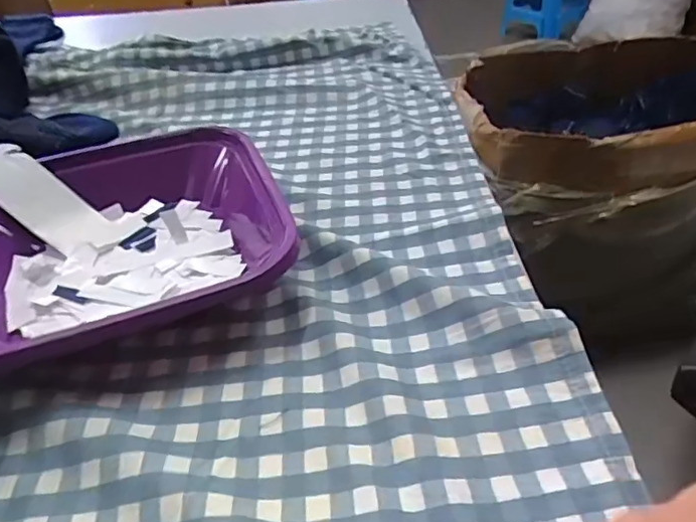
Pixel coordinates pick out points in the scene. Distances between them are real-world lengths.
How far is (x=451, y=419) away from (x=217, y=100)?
0.40 metres

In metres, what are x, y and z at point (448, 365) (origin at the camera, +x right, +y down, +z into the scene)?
(0.047, 0.049, 0.264)

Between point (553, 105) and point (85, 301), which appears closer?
point (85, 301)

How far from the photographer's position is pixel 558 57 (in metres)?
1.29

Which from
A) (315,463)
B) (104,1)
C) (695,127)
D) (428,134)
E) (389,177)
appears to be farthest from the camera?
(104,1)

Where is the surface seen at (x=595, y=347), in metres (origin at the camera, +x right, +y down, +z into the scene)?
(0.542, 0.189, 1.218)

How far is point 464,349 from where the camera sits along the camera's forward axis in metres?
0.27

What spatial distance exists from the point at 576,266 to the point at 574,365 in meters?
0.90

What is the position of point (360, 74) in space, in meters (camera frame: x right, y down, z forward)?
(0.013, -0.182, 0.559)

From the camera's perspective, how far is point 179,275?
0.33m

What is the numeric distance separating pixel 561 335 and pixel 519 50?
119.5 centimetres

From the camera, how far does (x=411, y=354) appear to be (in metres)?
0.27

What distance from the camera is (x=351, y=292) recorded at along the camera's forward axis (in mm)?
309

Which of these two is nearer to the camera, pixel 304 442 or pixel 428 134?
pixel 304 442

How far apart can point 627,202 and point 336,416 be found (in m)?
0.91

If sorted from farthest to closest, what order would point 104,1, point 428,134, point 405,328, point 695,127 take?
point 104,1 > point 695,127 > point 428,134 > point 405,328

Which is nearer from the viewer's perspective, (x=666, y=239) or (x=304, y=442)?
(x=304, y=442)

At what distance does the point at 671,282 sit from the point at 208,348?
3.563 feet

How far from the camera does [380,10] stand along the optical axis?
83.6cm

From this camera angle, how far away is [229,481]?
226 mm

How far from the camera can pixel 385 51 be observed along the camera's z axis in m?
0.59

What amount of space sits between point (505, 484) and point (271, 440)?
97 mm

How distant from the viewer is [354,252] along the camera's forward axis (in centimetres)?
31.7
